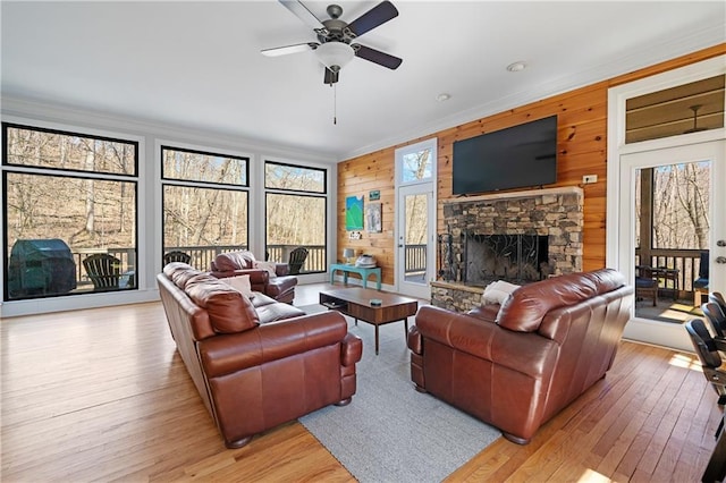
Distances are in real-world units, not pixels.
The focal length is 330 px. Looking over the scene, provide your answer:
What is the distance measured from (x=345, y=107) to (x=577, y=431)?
451 cm

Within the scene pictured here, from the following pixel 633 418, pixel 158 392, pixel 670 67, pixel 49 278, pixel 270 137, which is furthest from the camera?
pixel 270 137

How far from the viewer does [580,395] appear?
2.37 m

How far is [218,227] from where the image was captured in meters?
6.36

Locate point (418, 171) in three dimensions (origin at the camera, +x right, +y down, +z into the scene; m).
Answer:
(1.00, -1.27, 5.91)

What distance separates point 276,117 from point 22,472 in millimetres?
4779

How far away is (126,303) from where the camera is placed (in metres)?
5.30

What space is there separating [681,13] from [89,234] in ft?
25.0

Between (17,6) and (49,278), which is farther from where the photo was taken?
(49,278)

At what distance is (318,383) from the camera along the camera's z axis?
6.81 feet

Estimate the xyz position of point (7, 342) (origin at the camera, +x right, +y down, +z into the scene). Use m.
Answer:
(-3.85, 1.10, 3.52)

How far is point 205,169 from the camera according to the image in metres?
6.14

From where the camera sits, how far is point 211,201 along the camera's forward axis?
6.23 meters

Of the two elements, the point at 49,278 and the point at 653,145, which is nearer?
the point at 653,145

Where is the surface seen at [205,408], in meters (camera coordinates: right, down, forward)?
(-1.09, 1.16, 2.26)

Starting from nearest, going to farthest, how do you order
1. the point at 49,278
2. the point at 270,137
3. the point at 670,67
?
the point at 670,67
the point at 49,278
the point at 270,137

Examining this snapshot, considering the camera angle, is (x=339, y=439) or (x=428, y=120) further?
(x=428, y=120)

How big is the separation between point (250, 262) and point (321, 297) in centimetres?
189

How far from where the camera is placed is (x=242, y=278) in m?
3.80

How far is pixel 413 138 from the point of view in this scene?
5938 millimetres

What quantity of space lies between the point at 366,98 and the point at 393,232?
2.71 m

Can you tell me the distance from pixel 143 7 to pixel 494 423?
13.2 ft

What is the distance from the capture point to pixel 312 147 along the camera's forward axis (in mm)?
7109
